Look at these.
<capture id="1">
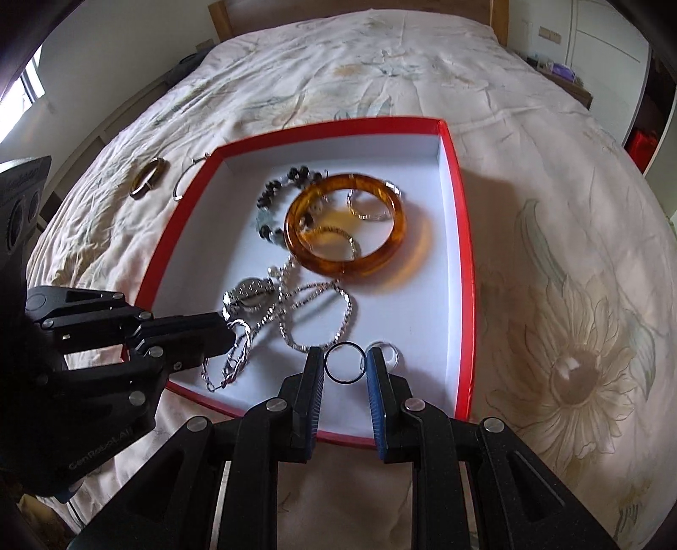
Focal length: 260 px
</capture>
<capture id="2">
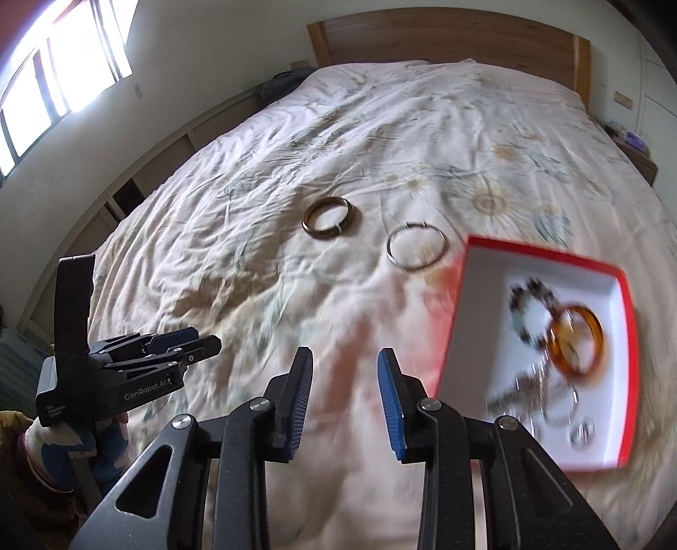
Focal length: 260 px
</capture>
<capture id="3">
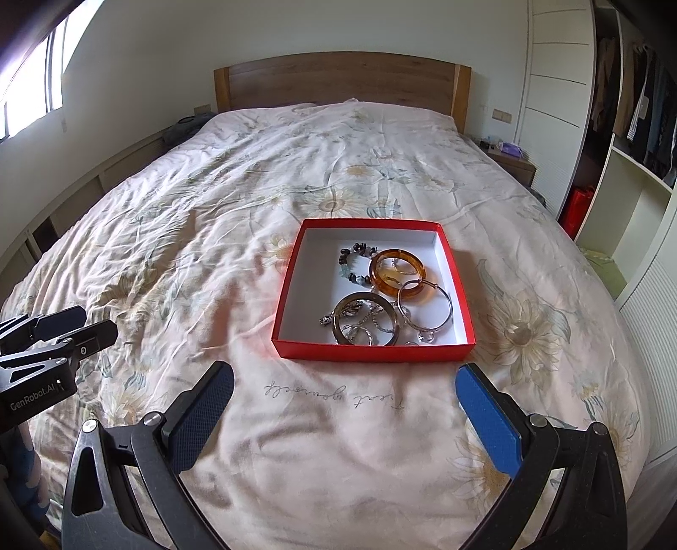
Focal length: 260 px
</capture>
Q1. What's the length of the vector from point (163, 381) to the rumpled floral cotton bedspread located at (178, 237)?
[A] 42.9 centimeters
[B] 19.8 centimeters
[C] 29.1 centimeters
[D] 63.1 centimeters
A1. [C]

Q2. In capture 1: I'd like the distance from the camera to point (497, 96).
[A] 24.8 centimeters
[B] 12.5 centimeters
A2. [A]

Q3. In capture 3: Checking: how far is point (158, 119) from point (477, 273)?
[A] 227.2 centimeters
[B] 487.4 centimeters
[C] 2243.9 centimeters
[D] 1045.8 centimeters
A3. [A]

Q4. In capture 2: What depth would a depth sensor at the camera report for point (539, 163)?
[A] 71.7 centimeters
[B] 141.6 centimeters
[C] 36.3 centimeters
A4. [C]

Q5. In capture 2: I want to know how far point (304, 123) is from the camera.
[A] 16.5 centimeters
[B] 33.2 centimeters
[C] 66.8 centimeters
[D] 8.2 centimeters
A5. [C]

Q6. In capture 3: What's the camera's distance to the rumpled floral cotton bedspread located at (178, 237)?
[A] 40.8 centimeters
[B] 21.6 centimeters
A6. [A]

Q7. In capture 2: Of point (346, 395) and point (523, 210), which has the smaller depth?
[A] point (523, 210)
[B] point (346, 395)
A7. [B]

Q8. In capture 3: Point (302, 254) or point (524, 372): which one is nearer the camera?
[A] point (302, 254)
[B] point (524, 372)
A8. [B]

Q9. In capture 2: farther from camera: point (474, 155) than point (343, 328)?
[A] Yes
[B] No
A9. [A]

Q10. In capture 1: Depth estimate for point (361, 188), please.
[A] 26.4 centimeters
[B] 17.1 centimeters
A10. [B]

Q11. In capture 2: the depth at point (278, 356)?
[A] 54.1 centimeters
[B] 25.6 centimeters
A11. [B]

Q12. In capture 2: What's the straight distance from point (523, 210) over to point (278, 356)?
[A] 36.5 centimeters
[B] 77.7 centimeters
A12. [A]

